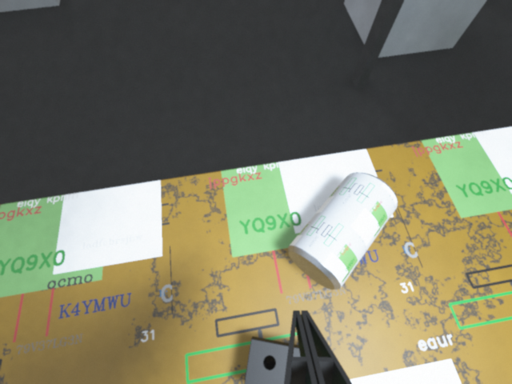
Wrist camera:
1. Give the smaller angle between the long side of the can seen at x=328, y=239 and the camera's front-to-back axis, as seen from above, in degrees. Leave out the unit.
42
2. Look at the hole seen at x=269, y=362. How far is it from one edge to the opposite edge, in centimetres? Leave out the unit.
1.2
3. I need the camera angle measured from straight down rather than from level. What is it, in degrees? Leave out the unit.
25
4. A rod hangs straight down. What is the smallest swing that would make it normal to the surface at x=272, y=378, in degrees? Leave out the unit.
0
